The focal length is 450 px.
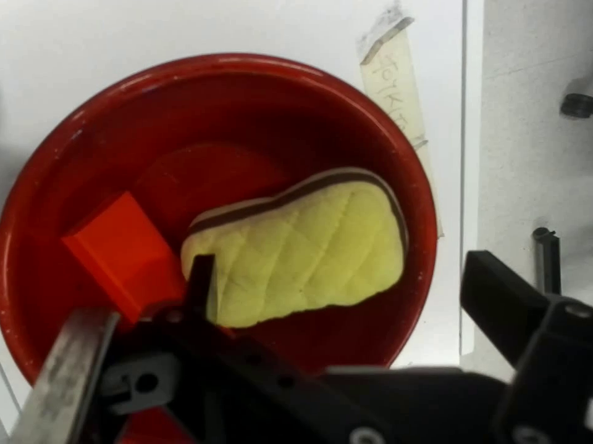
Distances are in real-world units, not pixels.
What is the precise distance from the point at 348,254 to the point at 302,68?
64 mm

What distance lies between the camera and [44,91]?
6.69 inches

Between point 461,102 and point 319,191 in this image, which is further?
point 461,102

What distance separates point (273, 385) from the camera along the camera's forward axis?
0.083 m

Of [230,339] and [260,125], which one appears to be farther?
[260,125]

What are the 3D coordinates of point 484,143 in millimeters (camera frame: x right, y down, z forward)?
(489, -207, 1232)

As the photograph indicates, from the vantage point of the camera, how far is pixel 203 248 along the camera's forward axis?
0.171m

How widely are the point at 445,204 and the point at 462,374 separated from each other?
6.09 inches

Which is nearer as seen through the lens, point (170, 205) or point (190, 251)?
point (190, 251)

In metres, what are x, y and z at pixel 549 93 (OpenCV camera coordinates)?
(0.655, -0.336, 1.239)

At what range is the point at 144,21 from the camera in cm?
17.3

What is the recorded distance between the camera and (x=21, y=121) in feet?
0.561

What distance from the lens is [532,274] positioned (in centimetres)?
144.8

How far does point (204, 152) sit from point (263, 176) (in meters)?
0.029

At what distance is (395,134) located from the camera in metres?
0.162

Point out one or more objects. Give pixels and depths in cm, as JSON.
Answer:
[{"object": "orange block", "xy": [128, 253], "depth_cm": 17.1}, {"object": "red bowl", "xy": [230, 105], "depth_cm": 16.7}]

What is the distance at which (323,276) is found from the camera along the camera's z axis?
162 mm

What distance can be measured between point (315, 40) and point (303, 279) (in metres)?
0.104
